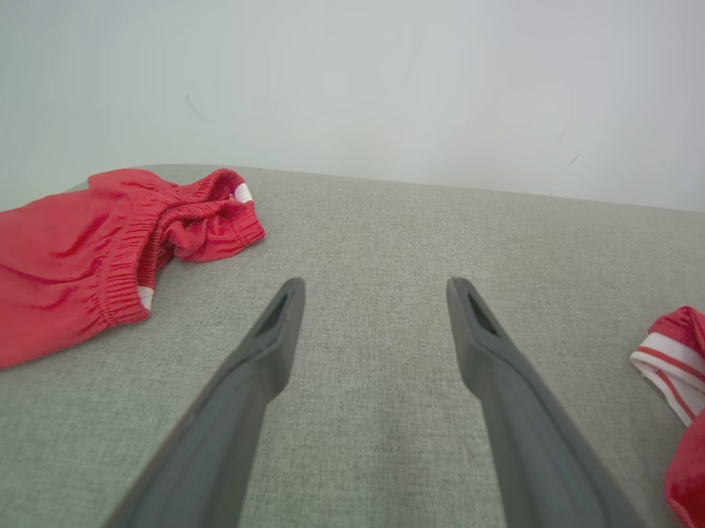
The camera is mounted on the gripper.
Estimate depth: the pale wall at (371,72). Reply in plain English.

The camera is 46.3 cm from the pale wall at (371,72).

Estimate depth: point (36,288). Reply in plain English.

The camera is 18.6 cm from point (36,288).

Estimate depth: point (611,246). Reply in plain English.

The camera is 27.3 cm from point (611,246).

Estimate depth: point (696,410). Reply in plain English.

The camera is 15.4 cm from point (696,410).

Estimate depth: point (579,280). Reply in plain English.

The camera is 23.0 cm from point (579,280).

